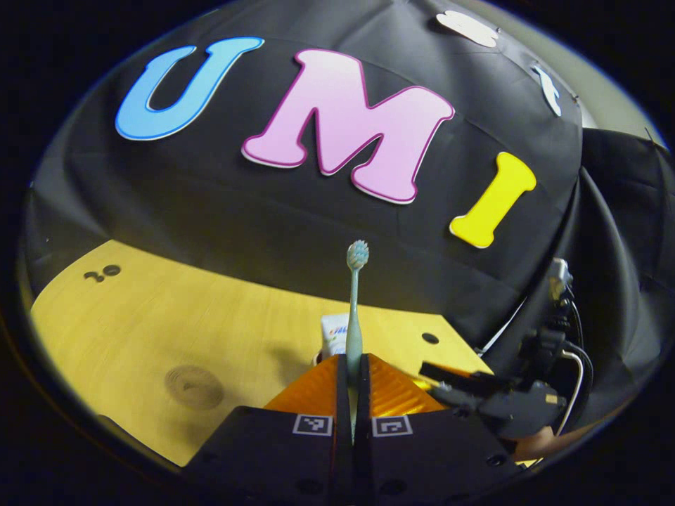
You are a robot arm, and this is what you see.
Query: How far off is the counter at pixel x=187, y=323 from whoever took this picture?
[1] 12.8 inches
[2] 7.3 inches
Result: 1
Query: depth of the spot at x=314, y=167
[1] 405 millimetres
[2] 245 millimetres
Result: 1
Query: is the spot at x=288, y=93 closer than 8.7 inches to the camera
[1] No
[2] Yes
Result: 1
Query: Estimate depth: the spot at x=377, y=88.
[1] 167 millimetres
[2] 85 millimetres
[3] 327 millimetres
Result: 3
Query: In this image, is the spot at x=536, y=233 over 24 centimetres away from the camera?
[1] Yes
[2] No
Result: 1
